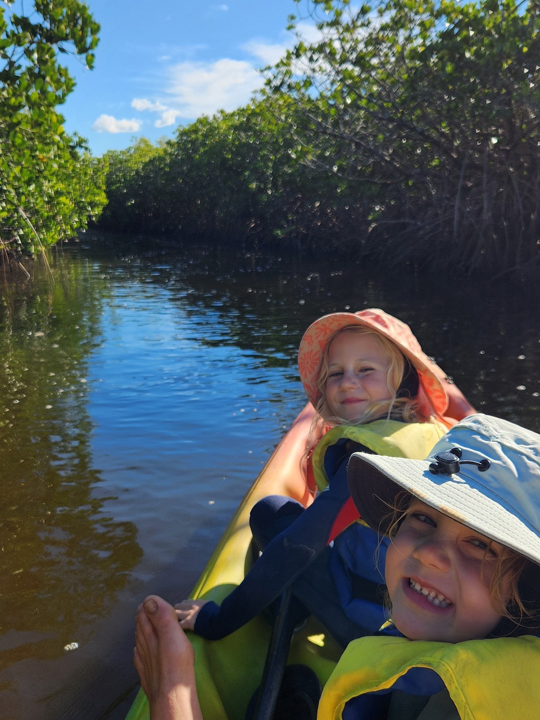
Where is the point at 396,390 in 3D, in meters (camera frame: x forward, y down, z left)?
(2.55, 0.12, -0.49)

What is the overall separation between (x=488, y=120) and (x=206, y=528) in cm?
1098

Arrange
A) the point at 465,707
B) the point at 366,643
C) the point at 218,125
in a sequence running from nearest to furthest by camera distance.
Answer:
the point at 465,707, the point at 366,643, the point at 218,125

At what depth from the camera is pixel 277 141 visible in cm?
2357

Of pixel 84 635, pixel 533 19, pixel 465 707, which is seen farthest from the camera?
pixel 533 19

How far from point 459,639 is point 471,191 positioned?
14298 millimetres

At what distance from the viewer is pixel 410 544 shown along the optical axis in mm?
1193

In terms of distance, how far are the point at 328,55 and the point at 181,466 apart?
1135 centimetres

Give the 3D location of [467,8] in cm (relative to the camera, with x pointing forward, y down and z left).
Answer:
(1150, -575, -328)

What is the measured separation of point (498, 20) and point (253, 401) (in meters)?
8.21

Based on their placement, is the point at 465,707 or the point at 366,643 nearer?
the point at 465,707

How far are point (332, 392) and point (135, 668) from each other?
4.81 feet

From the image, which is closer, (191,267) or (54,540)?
(54,540)

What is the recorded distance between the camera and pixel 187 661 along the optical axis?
1976 millimetres

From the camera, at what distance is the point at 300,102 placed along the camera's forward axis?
15.4 meters

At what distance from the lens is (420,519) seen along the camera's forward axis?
48.7 inches

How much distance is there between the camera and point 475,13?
448 inches

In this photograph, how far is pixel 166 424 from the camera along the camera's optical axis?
19.5 ft

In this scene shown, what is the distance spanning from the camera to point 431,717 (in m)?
0.95

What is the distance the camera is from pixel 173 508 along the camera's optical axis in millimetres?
4263

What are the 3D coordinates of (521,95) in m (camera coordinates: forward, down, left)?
(11.19, -4.27, -4.11)

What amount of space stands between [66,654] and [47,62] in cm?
719

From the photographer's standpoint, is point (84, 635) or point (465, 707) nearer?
point (465, 707)
